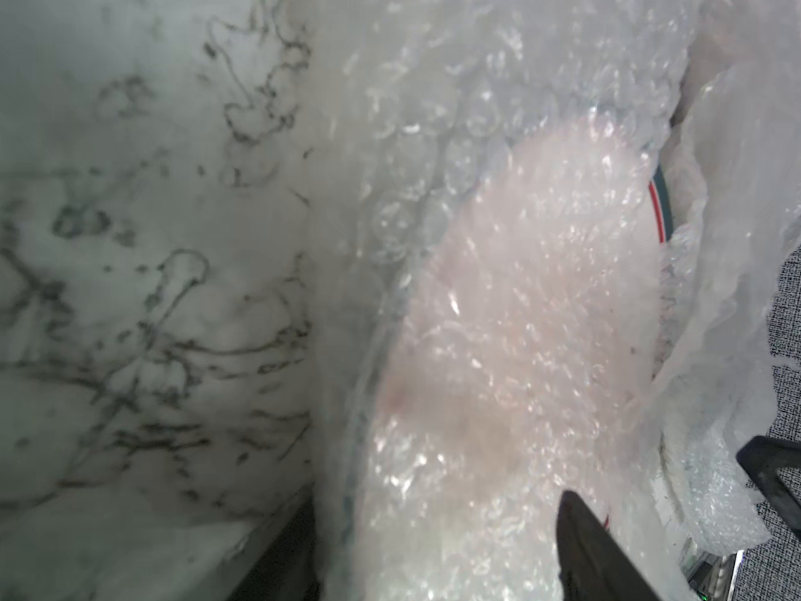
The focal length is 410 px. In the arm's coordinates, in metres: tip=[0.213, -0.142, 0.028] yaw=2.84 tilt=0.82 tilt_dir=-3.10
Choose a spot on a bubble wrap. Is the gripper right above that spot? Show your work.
Bubble wrap: pixel (536, 286)
Going straight down, the gripper lands at: (425, 500)
Gap right in the picture ≈ 0.042 m
Gap up in the picture ≈ 0.043 m
Picture right, in the arm's axes = (cos(yaw), sin(yaw)) = (cos(2.84), sin(2.84)) = (-0.955, 0.297)
Picture up, in the arm's axes = (-sin(yaw), cos(yaw)) = (-0.297, -0.955)
Move = gap right * picture right + gap up * picture up = 0.042 * (-0.955, 0.297) + 0.043 * (-0.297, -0.955) = (-0.053, -0.029) m
Goal = tip + move = (0.213, -0.142) + (-0.053, -0.029) = (0.160, -0.171) m
Length of the move = sqrt((-0.053)^2 + (-0.029)^2) = 0.060 m
Lined up (within 0.02 m)? 0.060 >= 0.02, so no
